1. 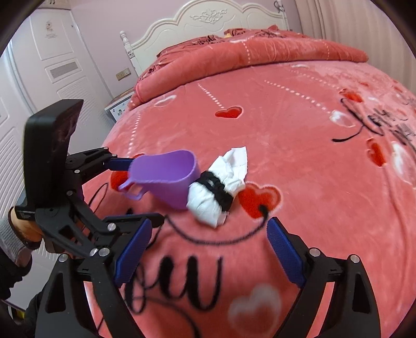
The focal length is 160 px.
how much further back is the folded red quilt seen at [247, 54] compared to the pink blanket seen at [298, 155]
31.3 cm
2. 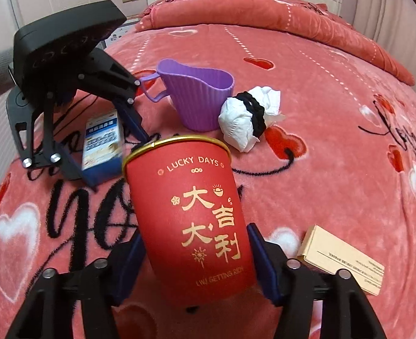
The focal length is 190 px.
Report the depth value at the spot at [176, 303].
7.4 cm
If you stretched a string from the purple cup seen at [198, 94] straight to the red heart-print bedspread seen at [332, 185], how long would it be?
14.7 cm
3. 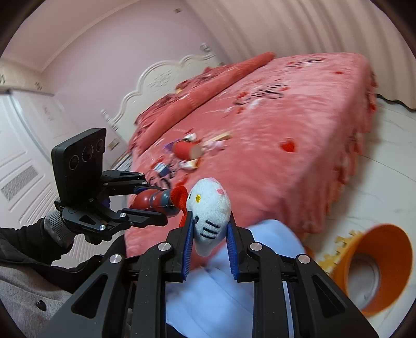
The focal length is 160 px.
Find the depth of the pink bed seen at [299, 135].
34.3 cm
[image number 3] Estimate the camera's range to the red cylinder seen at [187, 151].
47.3 cm
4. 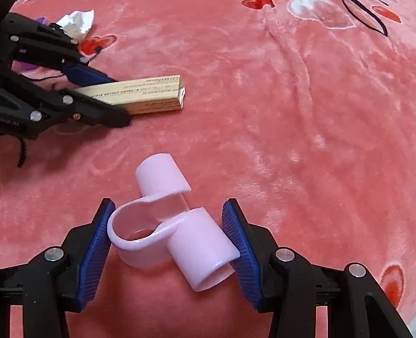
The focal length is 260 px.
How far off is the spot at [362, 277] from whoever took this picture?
7.0 cm
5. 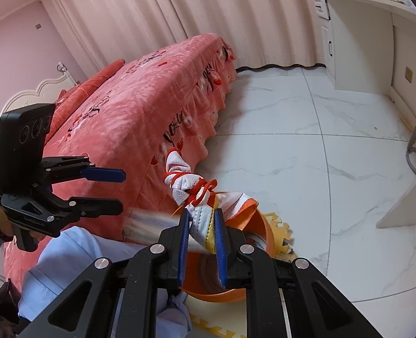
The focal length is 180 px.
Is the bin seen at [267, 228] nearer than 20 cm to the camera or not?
nope
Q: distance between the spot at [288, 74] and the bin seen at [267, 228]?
148.7 cm
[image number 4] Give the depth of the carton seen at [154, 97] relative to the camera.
16.9 cm
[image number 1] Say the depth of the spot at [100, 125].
120.2 cm
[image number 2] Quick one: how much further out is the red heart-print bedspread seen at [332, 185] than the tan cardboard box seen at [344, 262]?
5.8 cm
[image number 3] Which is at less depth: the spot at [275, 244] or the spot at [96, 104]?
the spot at [275, 244]
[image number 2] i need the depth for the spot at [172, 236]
7.7 cm
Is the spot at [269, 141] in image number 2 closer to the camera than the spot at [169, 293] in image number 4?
nope
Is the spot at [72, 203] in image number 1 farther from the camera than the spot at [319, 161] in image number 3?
nope
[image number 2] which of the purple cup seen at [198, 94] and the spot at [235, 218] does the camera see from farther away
the purple cup seen at [198, 94]
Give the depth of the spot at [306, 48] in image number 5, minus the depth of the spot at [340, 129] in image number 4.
96.3 cm
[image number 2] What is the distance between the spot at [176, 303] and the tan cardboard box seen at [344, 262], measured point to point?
11.1 cm
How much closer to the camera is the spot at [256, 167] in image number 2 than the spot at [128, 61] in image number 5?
153.6 cm
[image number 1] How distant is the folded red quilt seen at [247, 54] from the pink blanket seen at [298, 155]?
56.6 cm
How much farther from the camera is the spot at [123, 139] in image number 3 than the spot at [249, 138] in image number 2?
186.4 cm
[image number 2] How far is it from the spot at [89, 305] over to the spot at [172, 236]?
4.6 cm
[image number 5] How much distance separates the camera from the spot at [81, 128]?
55.4 cm
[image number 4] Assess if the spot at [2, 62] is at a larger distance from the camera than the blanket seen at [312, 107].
nope
